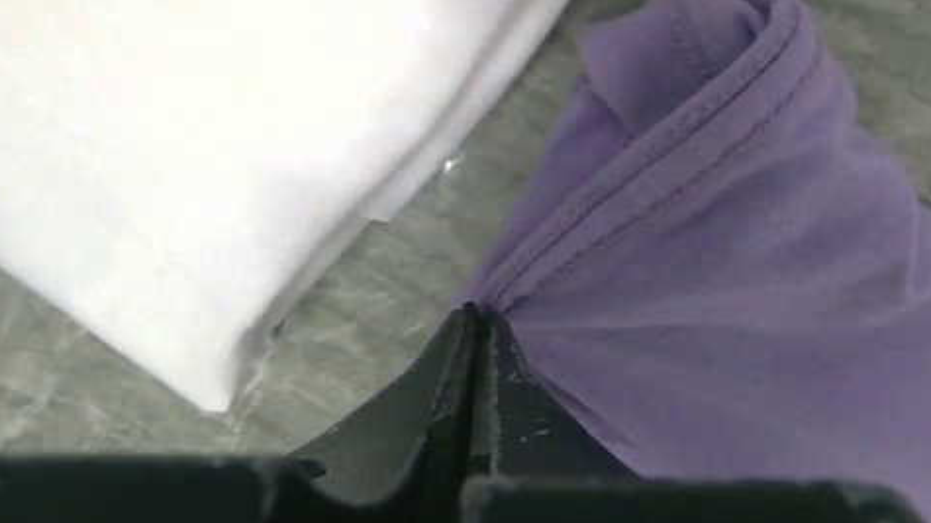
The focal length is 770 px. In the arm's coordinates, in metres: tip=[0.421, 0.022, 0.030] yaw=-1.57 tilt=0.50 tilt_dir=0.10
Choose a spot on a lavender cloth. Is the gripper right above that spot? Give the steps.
Lavender cloth: at (720, 271)
Spot straight below the gripper: (485, 305)
Offset right in the picture ≈ 0.045 m
Offset up in the picture ≈ 0.013 m
Picture right, in the arm's axes = (cos(yaw), sin(yaw)) = (cos(-1.57), sin(-1.57)) = (0.001, -1.000)
Picture up, in the arm's axes = (-sin(yaw), cos(yaw)) = (1.000, 0.001)
Move = offset right * picture right + offset up * picture up = 0.045 * (0.001, -1.000) + 0.013 * (1.000, 0.001) = (0.013, -0.045) m
Target = tip + move = (0.421, 0.022) + (0.013, -0.045) = (0.434, -0.023) m
Distance to move = sqrt(0.013^2 + (-0.045)^2) = 0.047 m
Lined up (within 0.02 m)? 0.047 >= 0.02, so no
